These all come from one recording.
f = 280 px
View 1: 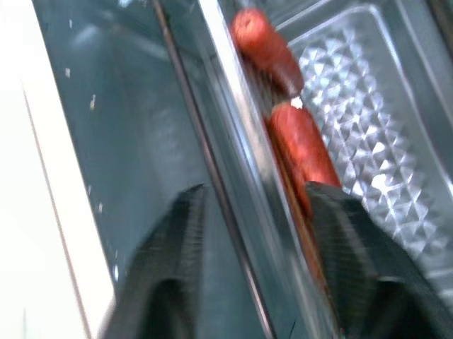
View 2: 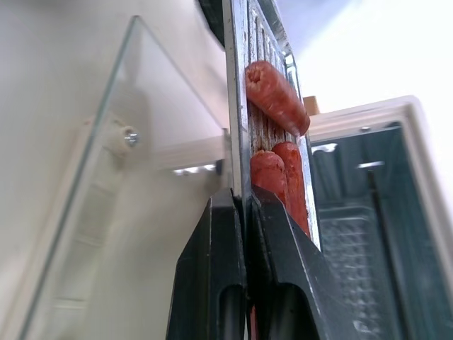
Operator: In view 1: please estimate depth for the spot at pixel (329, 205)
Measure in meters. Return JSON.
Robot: {"value_m": 0.079}
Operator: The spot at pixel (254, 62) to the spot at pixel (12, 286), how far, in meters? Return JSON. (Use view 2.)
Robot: {"value_m": 0.141}
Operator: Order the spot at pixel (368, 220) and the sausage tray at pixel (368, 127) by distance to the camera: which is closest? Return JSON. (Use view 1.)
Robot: {"value": "spot at pixel (368, 220)"}
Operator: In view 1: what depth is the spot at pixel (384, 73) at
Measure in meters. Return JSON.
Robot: {"value_m": 0.288}
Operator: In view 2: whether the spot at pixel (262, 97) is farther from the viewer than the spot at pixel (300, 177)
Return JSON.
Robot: {"value": false}
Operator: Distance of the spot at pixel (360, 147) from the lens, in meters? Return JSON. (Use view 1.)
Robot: {"value_m": 0.291}
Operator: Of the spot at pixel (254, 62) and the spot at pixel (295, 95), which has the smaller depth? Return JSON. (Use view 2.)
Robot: {"value": "spot at pixel (254, 62)"}
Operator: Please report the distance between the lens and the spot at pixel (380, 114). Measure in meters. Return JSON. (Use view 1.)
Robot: {"value_m": 0.287}
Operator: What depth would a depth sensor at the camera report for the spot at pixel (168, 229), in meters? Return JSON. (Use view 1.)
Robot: {"value_m": 0.072}
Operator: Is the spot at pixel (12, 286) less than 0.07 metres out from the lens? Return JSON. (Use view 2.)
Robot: {"value": false}
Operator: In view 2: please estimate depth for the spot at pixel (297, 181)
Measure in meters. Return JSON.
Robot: {"value_m": 0.142}
